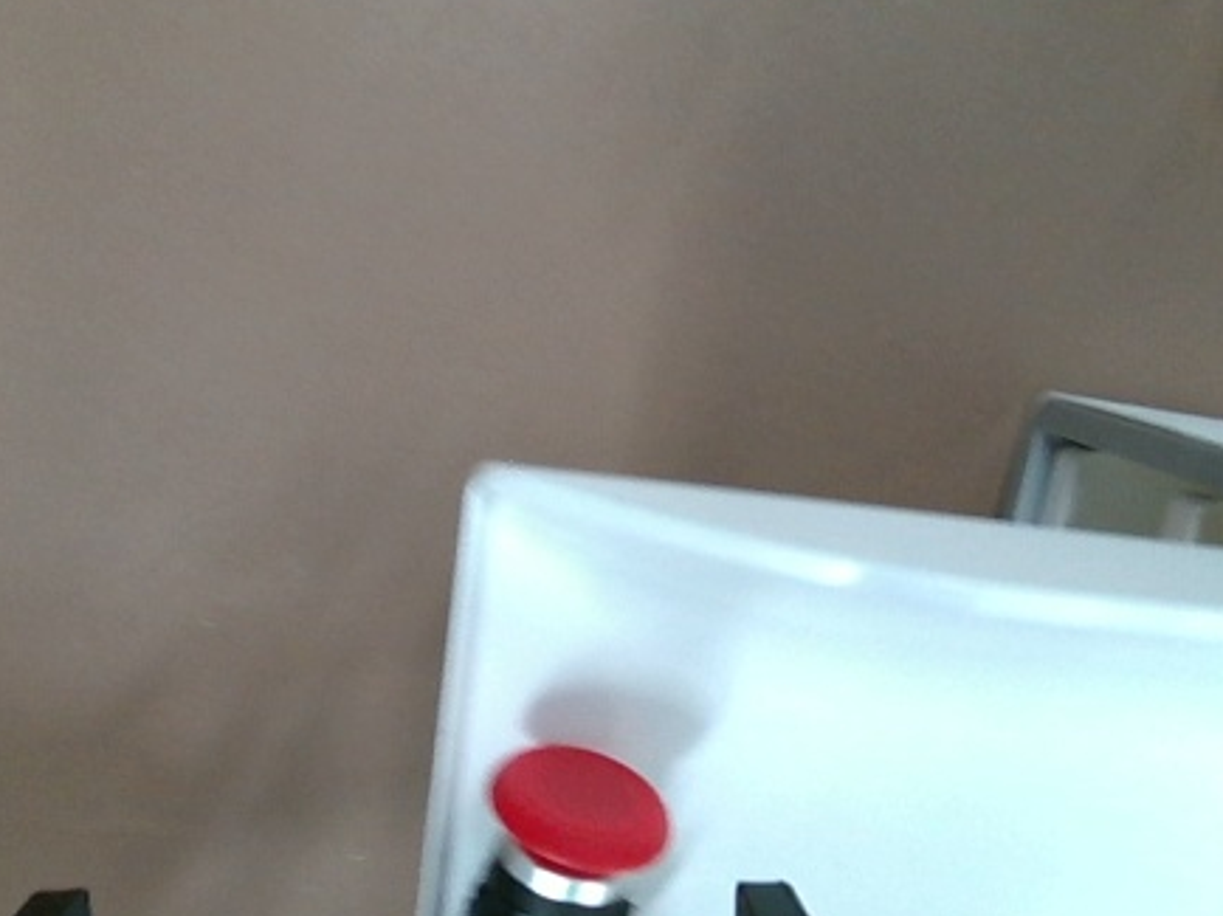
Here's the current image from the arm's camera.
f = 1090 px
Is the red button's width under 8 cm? yes
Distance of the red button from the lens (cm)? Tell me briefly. Roughly 21 cm from the viewpoint.
